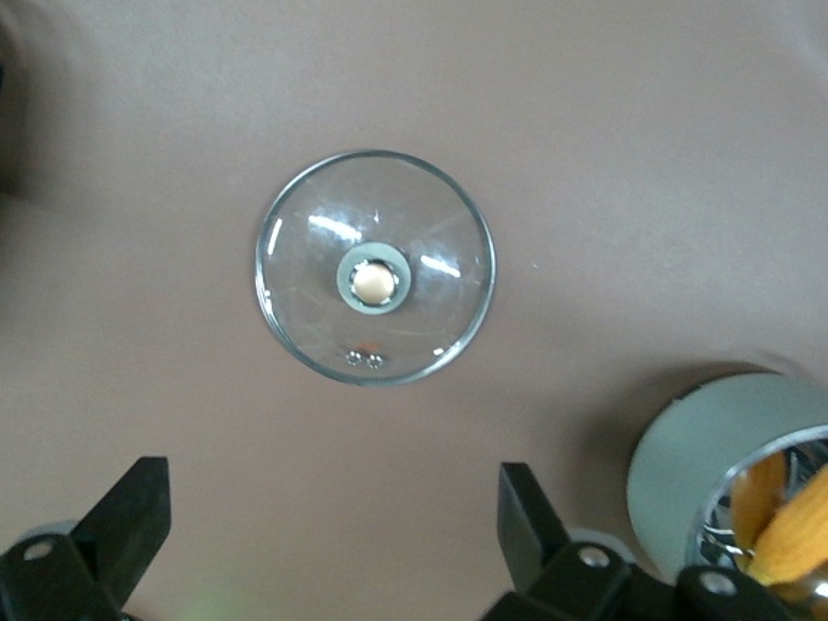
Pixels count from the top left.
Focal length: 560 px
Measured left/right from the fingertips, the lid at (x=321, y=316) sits 1.6 inches to the left.
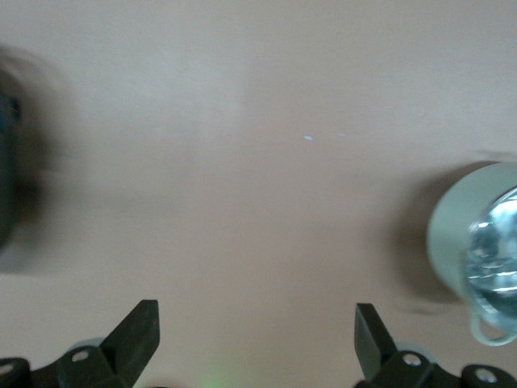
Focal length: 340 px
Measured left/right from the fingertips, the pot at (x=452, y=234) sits 10.5 inches to the right.
